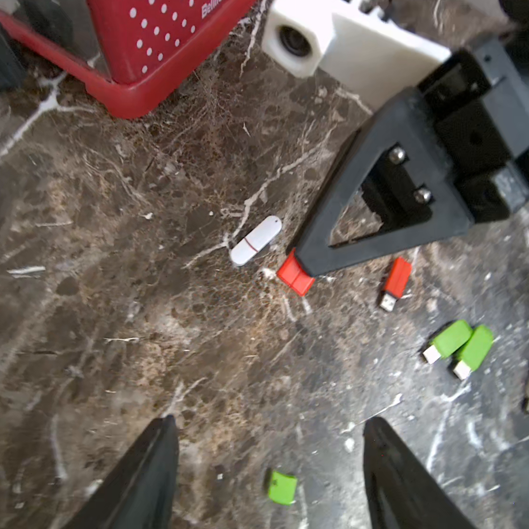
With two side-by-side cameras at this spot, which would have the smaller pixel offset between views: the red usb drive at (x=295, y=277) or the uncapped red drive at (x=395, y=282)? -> the uncapped red drive
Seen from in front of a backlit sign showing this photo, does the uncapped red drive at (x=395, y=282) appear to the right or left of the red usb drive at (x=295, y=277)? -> right
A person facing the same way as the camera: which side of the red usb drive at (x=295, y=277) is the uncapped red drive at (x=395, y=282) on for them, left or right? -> right
